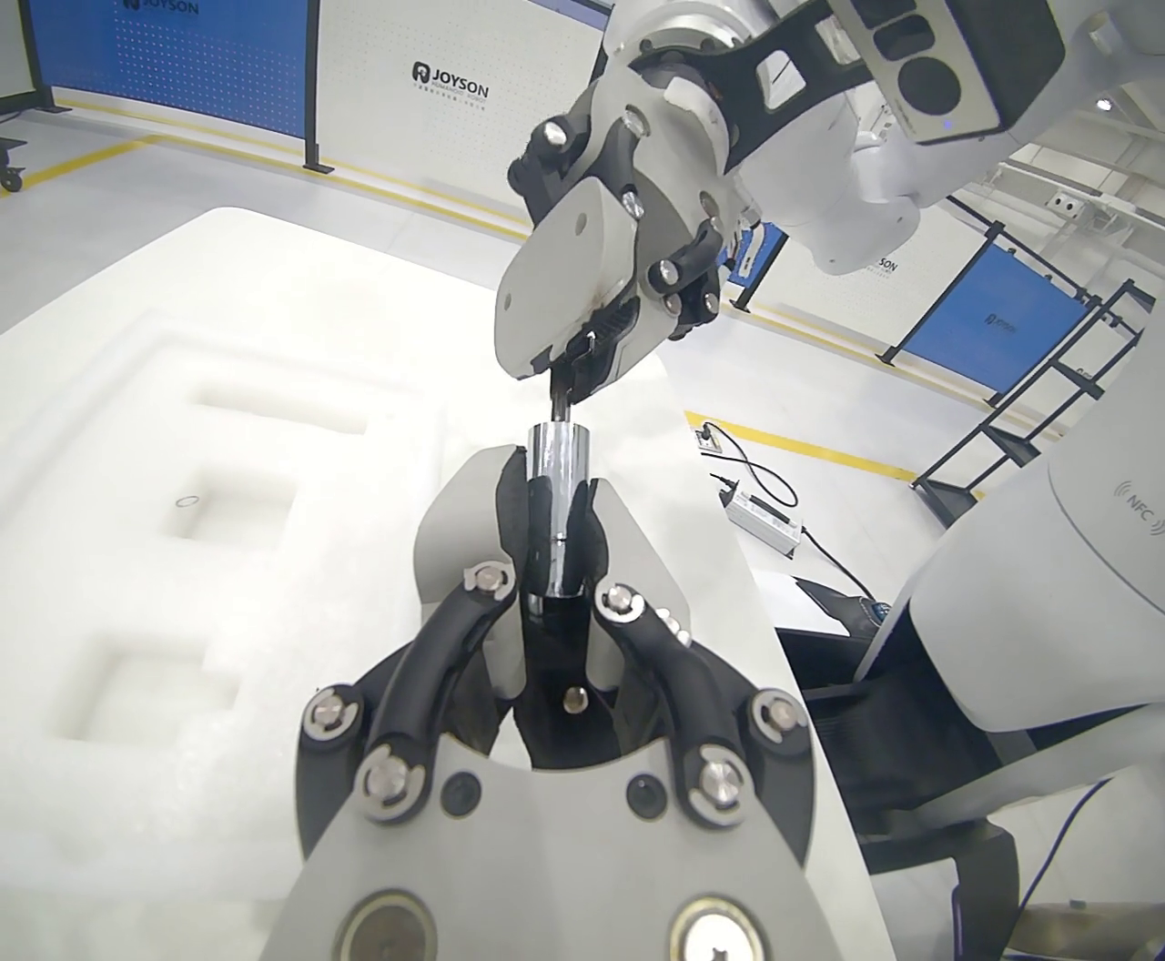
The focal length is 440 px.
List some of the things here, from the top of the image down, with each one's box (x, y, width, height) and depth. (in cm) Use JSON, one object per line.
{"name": "white partition panel", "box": [317, 0, 284, 211], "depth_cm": 218.6}
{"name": "white partition panel", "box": [754, 207, 230, 139], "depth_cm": 319.9}
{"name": "blue partition panel", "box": [903, 246, 183, 146], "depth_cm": 317.6}
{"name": "black metal shelf", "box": [911, 279, 244, 249], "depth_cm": 200.2}
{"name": "white foam tray", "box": [0, 315, 442, 642], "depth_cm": 20.5}
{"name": "white power strip", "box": [724, 487, 78, 71], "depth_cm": 134.4}

